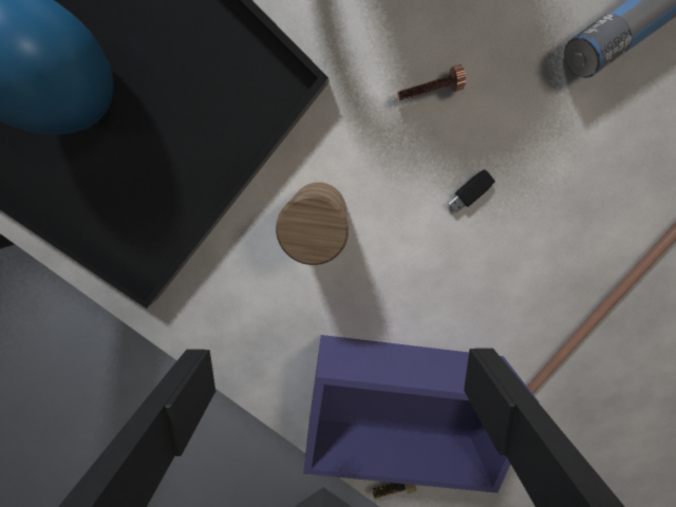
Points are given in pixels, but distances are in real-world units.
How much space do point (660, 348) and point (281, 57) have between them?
31.7 cm

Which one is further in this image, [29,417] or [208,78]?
[29,417]

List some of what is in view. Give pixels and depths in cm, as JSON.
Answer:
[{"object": "ball", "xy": [50, 70], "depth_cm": 12.0}, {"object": "battery", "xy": [616, 34], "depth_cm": 13.9}, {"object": "tray", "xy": [398, 420], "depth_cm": 23.9}, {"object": "bolt", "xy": [450, 80], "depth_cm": 15.7}, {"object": "plug", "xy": [471, 190], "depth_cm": 17.7}, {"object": "cylinder", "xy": [314, 224], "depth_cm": 13.7}]

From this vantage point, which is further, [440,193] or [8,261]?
[8,261]

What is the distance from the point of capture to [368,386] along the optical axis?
0.179m

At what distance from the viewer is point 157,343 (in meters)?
0.220

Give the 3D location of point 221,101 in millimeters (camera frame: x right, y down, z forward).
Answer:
(-63, -82, 165)

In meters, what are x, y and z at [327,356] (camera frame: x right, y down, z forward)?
(-0.006, 0.066, 0.196)

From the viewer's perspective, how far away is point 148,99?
0.540 ft

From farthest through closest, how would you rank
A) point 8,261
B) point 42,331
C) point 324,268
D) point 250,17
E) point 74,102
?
point 42,331 > point 8,261 > point 324,268 > point 250,17 > point 74,102

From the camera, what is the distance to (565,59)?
15.9 centimetres

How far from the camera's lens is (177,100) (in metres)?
0.165

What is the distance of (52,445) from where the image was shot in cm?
107.6

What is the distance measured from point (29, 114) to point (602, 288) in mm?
324

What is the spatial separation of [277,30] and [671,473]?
0.447 m

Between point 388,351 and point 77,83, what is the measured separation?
21.5cm

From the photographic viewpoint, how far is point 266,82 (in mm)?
162

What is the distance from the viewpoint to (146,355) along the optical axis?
0.947 m
